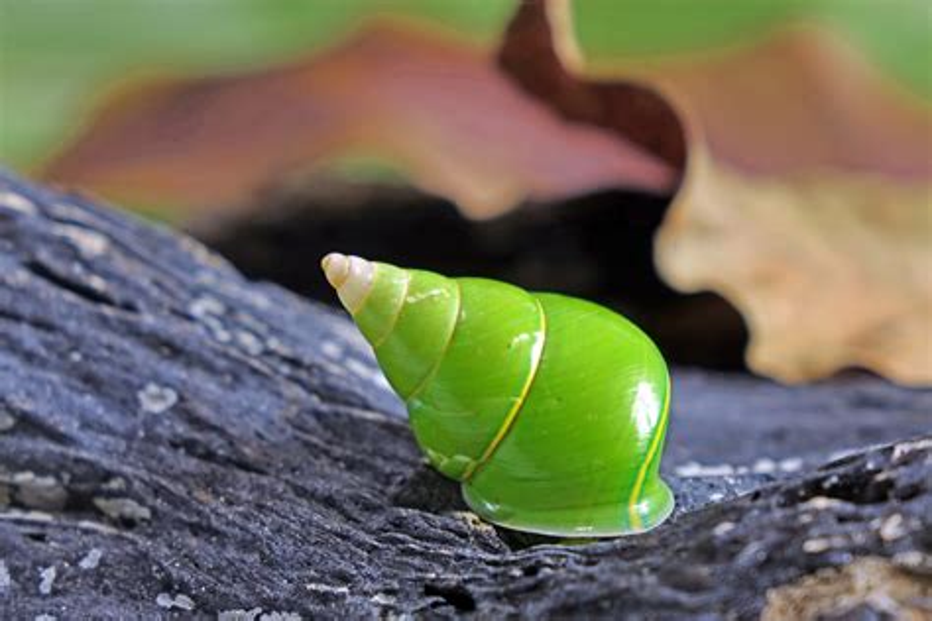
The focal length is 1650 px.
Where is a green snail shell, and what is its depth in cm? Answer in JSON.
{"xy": [520, 395], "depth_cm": 14.1}
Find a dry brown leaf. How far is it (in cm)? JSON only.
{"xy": [341, 118], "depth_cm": 26.5}
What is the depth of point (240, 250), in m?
0.261
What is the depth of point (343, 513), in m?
0.146
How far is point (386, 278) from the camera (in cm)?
14.3
